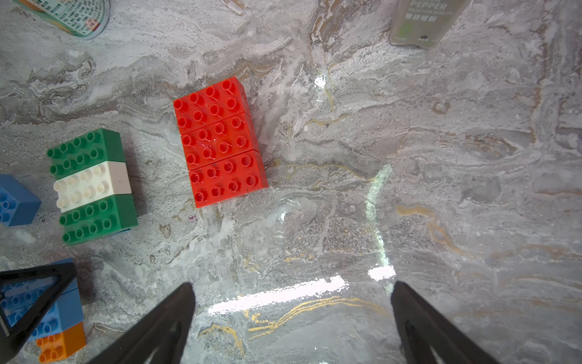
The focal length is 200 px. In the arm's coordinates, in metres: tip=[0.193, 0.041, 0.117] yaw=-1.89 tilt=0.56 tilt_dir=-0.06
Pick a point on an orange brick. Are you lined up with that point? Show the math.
Orange brick: at (59, 345)
Spot straight below the gripper: (309, 242)
Error right in the image ≈ -0.240 m
Error up in the image ≈ -0.094 m
Image right, in the arm's axes = (cos(yaw), sin(yaw)) = (cos(-1.89), sin(-1.89)) = (-0.314, -0.949)
Image up, in the arm's axes = (-sin(yaw), cos(yaw)) = (0.949, -0.314)
Move = error right × image right + error up × image up = -0.240 × (-0.314, -0.949) + (-0.094) × (0.949, -0.314) = (-0.014, 0.257) m
Goal = tip + move = (0.193, 0.041) + (-0.014, 0.257) = (0.179, 0.298) m
Distance to move = √((-0.014)² + 0.257²) = 0.257 m
Lined up (within 0.02 m)? 0.257 ≥ 0.02, so no
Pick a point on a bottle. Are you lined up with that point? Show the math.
Bottle: at (81, 17)
Spot straight below the gripper: (309, 242)
Error right in the image ≈ -0.255 m
Error up in the image ≈ 0.227 m
Image right, in the arm's axes = (cos(yaw), sin(yaw)) = (cos(-1.89), sin(-1.89)) = (-0.314, -0.949)
Image up, in the arm's axes = (-sin(yaw), cos(yaw)) = (0.949, -0.314)
Move = error right × image right + error up × image up = -0.255 × (-0.314, -0.949) + 0.227 × (0.949, -0.314) = (0.295, 0.171) m
Goal = tip + move = (0.193, 0.041) + (0.295, 0.171) = (0.488, 0.212) m
Distance to move = √(0.295² + 0.171²) = 0.341 m
Lined up (within 0.02 m)? 0.341 ≥ 0.02, so no
